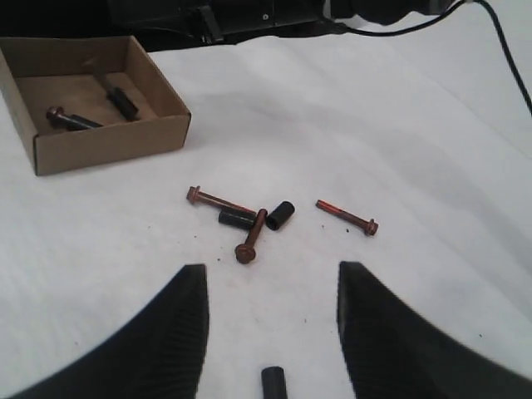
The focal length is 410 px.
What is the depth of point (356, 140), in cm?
60.0
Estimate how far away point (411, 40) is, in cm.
85.4
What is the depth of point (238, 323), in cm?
34.3
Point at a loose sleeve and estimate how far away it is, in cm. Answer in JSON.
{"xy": [274, 384], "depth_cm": 30.3}
